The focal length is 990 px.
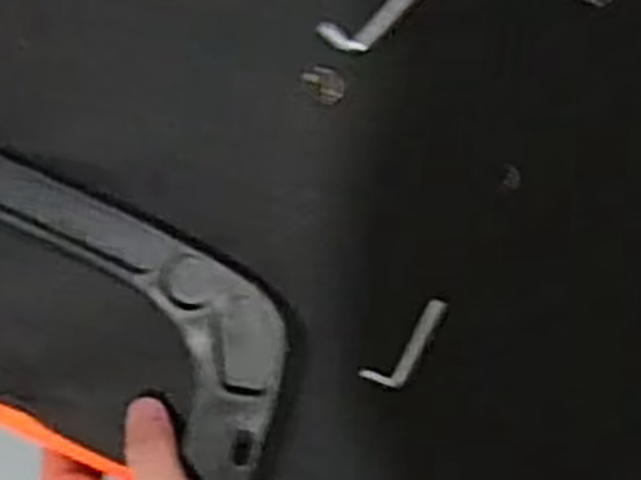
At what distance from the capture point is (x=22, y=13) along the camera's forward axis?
1.323ft

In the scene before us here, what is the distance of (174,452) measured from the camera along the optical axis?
40.5 centimetres

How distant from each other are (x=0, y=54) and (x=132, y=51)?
0.171ft

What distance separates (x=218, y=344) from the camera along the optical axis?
0.41 m

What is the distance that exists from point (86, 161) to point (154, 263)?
5.2 centimetres

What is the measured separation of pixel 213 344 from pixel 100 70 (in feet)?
0.40

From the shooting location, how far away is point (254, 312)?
410 mm

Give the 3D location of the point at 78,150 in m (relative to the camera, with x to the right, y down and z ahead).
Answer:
(-0.100, -0.037, 0.414)

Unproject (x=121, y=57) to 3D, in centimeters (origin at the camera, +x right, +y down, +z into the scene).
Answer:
(-8.3, -7.6, 41.4)

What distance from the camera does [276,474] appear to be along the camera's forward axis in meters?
0.44

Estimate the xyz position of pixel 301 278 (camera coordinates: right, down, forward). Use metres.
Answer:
(-0.008, 0.017, 0.424)

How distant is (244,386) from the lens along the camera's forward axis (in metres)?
0.41

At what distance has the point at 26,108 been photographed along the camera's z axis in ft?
1.34

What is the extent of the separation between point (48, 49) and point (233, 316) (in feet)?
0.43

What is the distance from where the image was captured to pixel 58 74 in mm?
410

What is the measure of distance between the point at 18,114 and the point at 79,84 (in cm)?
2.7

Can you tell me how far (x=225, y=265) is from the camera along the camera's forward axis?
0.41m

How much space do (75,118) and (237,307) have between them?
103 mm
